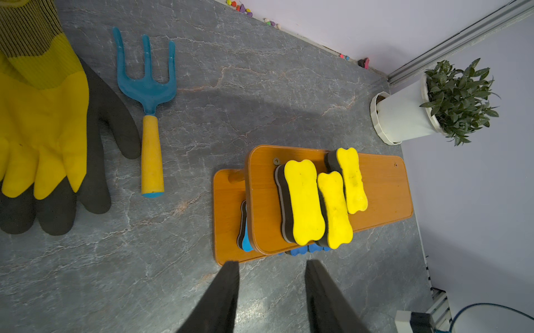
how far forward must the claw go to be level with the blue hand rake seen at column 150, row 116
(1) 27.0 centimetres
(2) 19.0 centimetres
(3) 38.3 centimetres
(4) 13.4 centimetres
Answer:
(2)
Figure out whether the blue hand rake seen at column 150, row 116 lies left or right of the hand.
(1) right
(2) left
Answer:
(2)
